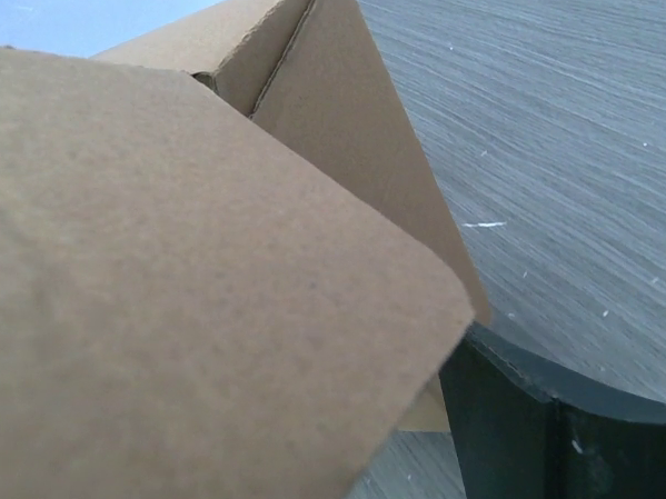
(1) Is pixel x=530, y=128 more than 0.6 m from where the picture was taken?
Solution: No.
(2) Depth to pixel x=612, y=305, please. Report lengths in meters. Just the number.
Solution: 0.23
(3) Of the two, pixel x=550, y=73 and pixel x=519, y=421, which is closest to the camera?
Solution: pixel x=519, y=421
(4) From where this photo was taken, how far away is pixel x=628, y=239 in meters? Just the number.
Solution: 0.25
(5) Measure the straight-line distance from pixel x=599, y=286 to pixel x=530, y=128. Report lengths in meters. Just the number.
Solution: 0.12
(6) How far does pixel x=599, y=286 lie from the point of view of this shot in meters? Just the number.
Solution: 0.24
